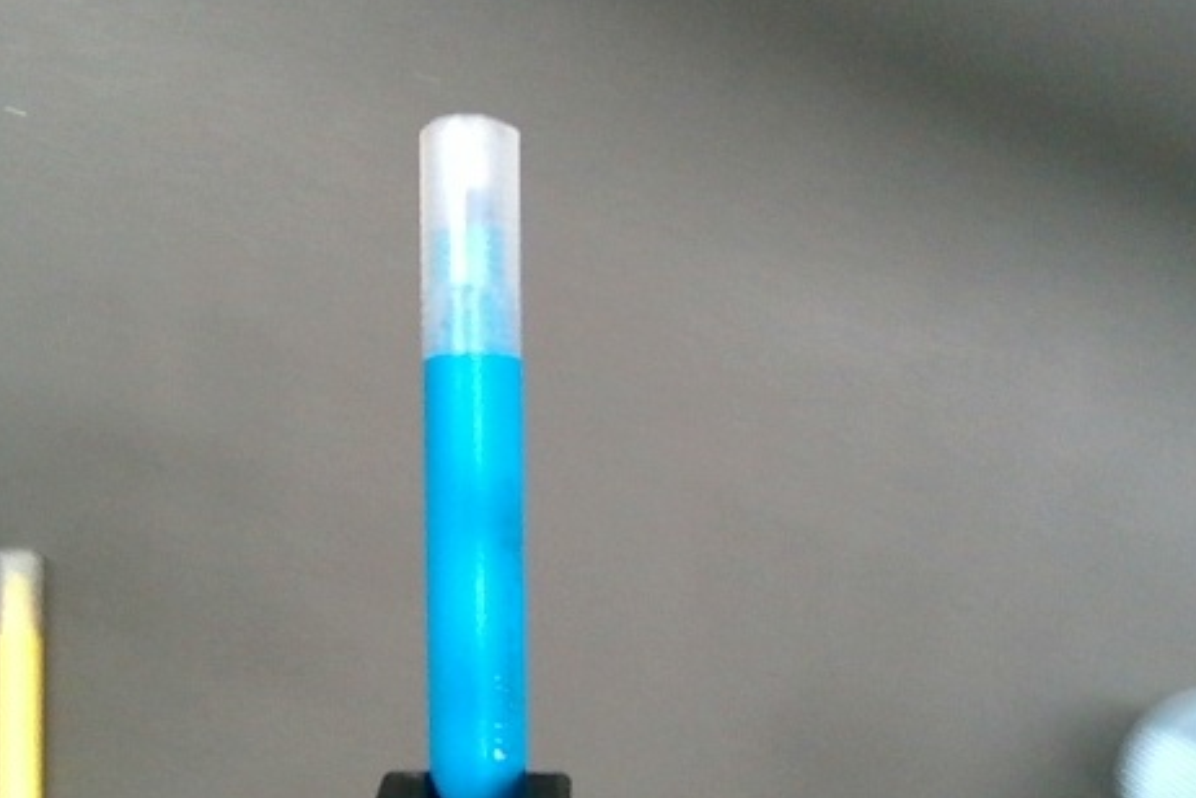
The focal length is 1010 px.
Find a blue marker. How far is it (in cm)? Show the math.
Location: (469, 154)
Edge pixels: (429, 553), (522, 552)
Size in pixels = √((522 - 429)² + (553 - 552)²) = 93 px
Physical size ≈ 1.4 cm
Depth = focal length × physical size / size in pixels = 1010 × 1.4 / 93 = 15.2 cm
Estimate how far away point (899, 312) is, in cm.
41.5
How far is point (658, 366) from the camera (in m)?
0.418
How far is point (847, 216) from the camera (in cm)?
40.9
